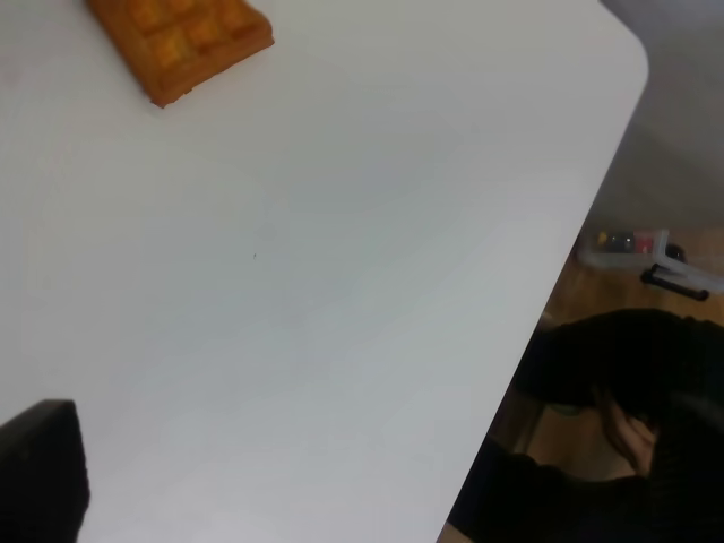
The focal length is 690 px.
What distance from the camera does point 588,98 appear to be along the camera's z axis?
0.552 meters

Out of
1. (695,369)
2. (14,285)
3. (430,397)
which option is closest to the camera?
(14,285)

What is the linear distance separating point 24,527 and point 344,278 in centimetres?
36.2

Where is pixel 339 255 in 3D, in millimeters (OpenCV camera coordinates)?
(-16, -11, 455)

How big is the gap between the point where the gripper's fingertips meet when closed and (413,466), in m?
0.367

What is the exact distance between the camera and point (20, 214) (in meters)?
0.377

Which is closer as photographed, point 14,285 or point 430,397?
point 14,285

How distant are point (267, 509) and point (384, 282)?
6.40 inches

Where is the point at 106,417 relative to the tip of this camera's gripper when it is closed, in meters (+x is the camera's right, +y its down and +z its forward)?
(-0.147, 0.052, 0.269)

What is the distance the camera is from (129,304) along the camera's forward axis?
39.8 cm

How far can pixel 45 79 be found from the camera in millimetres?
387

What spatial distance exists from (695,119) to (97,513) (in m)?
0.635

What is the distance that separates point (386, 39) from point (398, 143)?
0.072m

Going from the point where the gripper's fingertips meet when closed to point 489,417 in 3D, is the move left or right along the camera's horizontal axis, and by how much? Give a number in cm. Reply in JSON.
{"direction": "right", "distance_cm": 8.8}

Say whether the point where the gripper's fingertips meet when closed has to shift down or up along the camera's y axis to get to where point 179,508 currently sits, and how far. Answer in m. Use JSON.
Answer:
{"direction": "down", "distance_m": 0.108}

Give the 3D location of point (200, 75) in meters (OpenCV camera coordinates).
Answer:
(-0.093, -0.112, 0.393)

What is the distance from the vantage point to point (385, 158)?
47.3cm

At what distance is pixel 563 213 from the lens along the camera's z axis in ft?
1.760

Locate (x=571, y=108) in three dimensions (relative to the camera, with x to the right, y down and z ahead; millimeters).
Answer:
(163, -129, 545)

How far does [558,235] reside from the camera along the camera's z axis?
21.01 inches

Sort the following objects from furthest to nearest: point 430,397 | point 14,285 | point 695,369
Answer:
point 695,369
point 430,397
point 14,285

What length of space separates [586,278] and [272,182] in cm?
112.8

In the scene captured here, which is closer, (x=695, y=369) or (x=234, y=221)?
(x=234, y=221)

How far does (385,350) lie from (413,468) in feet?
0.274

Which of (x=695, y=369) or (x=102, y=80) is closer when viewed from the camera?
(x=102, y=80)

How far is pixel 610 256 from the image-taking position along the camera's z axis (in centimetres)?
136.8

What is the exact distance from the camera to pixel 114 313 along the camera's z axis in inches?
15.53
